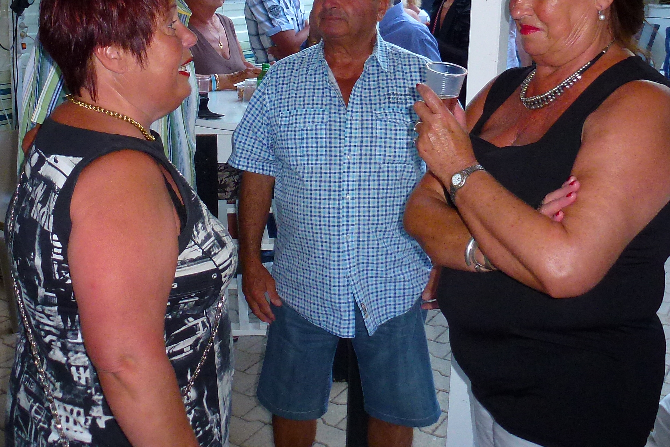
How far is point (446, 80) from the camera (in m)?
1.383
